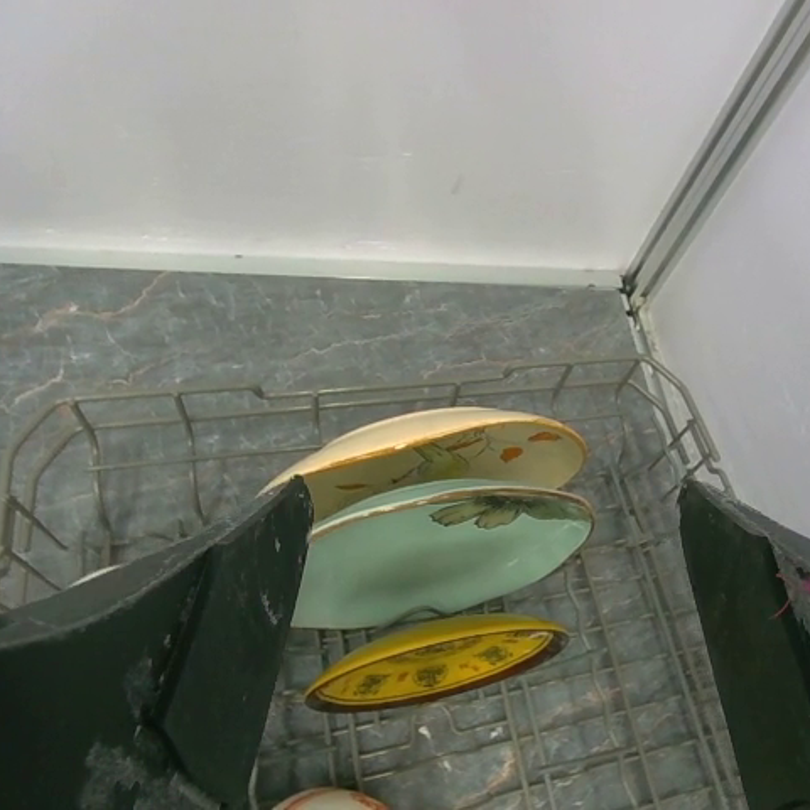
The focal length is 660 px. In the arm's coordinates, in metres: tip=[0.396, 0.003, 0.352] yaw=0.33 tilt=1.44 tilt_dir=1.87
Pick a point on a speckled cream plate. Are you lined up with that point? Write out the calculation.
Speckled cream plate: pixel (446, 442)
Where the gripper would land if it went straight down: (382, 714)
Gap right in the picture ~ 0.009 m
Gap up in the picture ~ 0.097 m
Picture right, in the arm's axes = (cos(yaw), sin(yaw)) = (cos(0.33), sin(0.33)) = (0.946, 0.324)
Picture up, in the arm's axes = (-sin(yaw), cos(yaw)) = (-0.324, 0.946)
Move = gap right * picture right + gap up * picture up = 0.009 * (0.946, 0.324) + 0.097 * (-0.324, 0.946) = (-0.023, 0.095) m
Target = tip + move = (0.396, 0.003) + (-0.023, 0.095) = (0.373, 0.098) m
Distance to move = sqrt((-0.023)**2 + 0.095**2) = 0.098 m
Lined up (within 0.02 m)? 0.098 >= 0.02, so no
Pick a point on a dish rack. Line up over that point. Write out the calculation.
Dish rack: pixel (112, 476)
Where the gripper would land if it went straight down: (382, 714)
Gap right in the picture ~ -0.201 m
Gap up in the picture ~ 0.146 m
Picture right, in the arm's axes = (cos(yaw), sin(yaw)) = (cos(0.33), sin(0.33)) = (0.946, 0.324)
Picture up, in the arm's axes = (-sin(yaw), cos(yaw)) = (-0.324, 0.946)
Move = gap right * picture right + gap up * picture up = -0.201 * (0.946, 0.324) + 0.146 * (-0.324, 0.946) = (-0.237, 0.073) m
Target = tip + move = (0.396, 0.003) + (-0.237, 0.073) = (0.159, 0.076) m
Distance to move = sqrt((-0.237)**2 + 0.073**2) = 0.248 m
Already lined up (within 0.02 m)? 0.248 >= 0.02, so no
